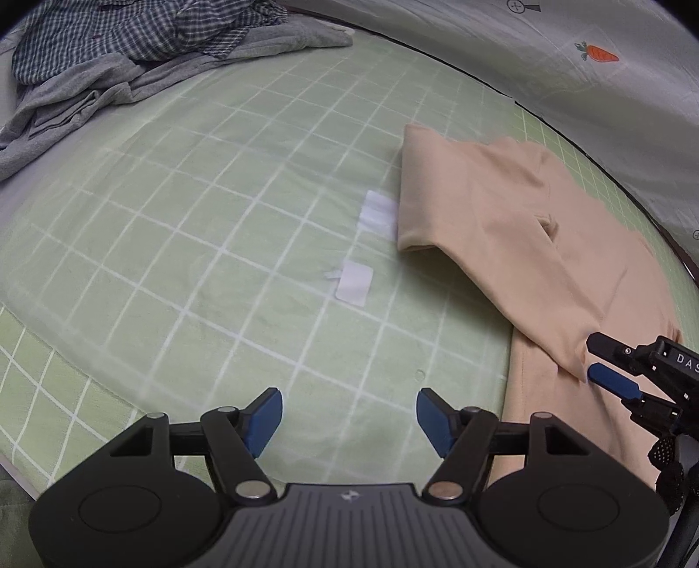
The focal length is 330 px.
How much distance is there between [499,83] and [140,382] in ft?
1.97

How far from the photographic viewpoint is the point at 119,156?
7.92 inches

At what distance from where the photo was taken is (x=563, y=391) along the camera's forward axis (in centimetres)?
22.2

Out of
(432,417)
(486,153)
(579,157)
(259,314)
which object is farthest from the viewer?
(579,157)

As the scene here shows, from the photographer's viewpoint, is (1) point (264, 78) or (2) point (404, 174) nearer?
(2) point (404, 174)

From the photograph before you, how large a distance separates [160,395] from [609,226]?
53.4cm

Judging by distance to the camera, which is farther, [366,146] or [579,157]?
[579,157]

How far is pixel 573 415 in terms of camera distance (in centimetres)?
21.6

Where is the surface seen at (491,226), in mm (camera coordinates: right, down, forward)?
(109, -71, 225)

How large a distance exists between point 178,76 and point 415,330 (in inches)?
13.95

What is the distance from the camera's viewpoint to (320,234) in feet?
0.71

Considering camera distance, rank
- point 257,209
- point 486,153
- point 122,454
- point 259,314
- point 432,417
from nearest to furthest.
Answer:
point 122,454
point 432,417
point 259,314
point 257,209
point 486,153

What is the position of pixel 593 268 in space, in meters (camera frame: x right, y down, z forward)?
(0.265, -0.054, 0.277)

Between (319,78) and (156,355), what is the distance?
323 mm

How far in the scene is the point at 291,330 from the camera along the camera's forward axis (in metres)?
0.19

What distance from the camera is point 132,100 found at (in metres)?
0.22

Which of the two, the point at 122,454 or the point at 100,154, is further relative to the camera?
the point at 100,154

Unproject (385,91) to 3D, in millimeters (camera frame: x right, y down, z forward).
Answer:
(43, -261, 306)

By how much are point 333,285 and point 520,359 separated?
5.85 inches

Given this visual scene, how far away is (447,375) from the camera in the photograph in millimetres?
203

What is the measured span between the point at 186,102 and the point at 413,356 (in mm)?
309

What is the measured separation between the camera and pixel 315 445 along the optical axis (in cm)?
17.0

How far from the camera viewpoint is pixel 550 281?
0.23m
